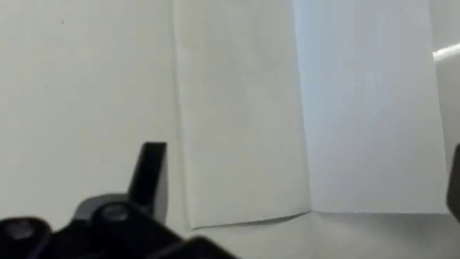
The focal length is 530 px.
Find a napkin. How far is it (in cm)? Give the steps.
Pixel: (240, 58)
Edge pixels: (175, 36), (429, 17)
Size in pixels = sqrt((429 - 175)^2 + (36 - 17)^2) = 255 px
Real size: about 15.1 cm
Depth = focal length * real size / size in pixels = 530 * 15.1 / 255 = 31.4 cm
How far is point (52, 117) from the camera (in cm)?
28.3
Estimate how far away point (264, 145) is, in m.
0.315
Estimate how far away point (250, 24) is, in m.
0.320
